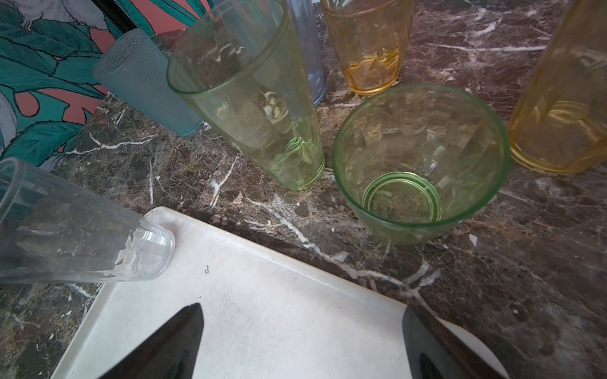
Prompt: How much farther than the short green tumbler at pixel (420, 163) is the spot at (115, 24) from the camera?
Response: 0.365 m

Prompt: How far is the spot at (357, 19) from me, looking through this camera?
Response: 0.179 m

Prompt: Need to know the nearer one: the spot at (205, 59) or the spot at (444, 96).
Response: The spot at (444, 96)

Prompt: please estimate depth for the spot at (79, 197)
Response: 0.179 m

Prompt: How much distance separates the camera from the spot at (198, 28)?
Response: 0.145 m

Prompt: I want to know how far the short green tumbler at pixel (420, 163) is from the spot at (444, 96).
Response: 0.065 m

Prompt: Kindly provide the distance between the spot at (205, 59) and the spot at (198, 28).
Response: 0.018 m

